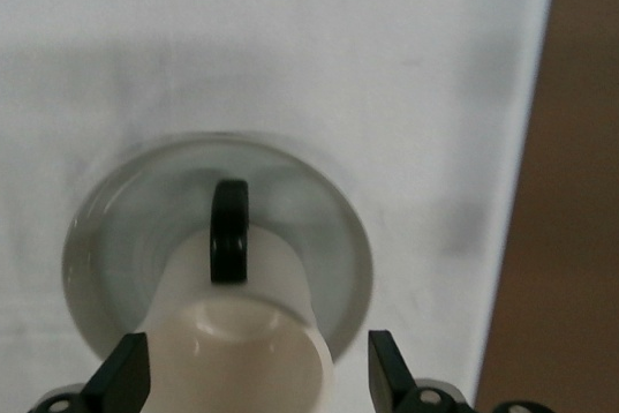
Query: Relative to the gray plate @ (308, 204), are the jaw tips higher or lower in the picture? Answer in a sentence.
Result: In the picture, the jaw tips appear lower than the gray plate @ (308, 204).
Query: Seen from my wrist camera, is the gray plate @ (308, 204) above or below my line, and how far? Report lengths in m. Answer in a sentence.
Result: The gray plate @ (308, 204) is 0.036 m up.
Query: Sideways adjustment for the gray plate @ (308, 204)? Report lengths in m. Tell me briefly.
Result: 0.024 m to the right or so.
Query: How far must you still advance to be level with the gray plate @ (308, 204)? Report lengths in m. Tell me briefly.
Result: 0.101 m along the approach axis.
